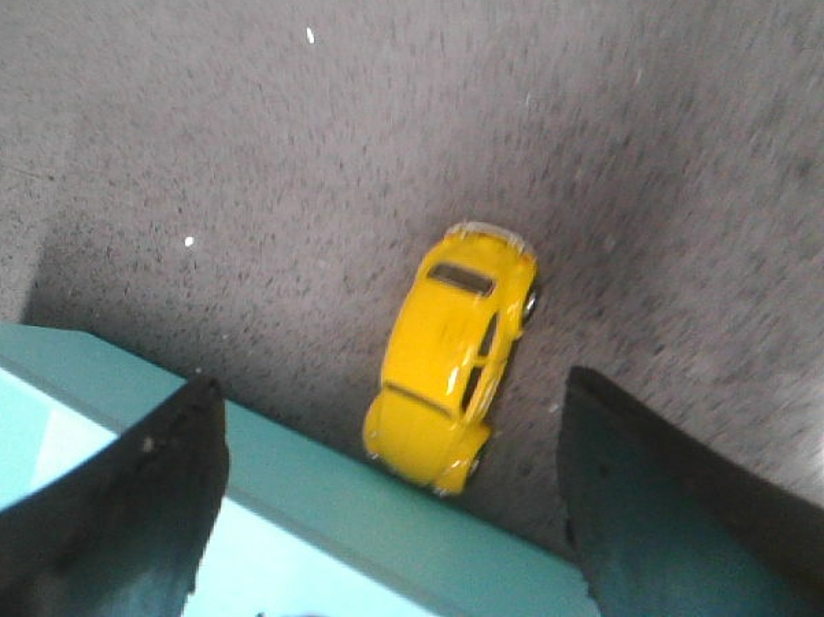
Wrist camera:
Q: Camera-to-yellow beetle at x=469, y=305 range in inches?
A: approximately 9.7 inches
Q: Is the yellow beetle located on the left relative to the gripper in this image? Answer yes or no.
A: no
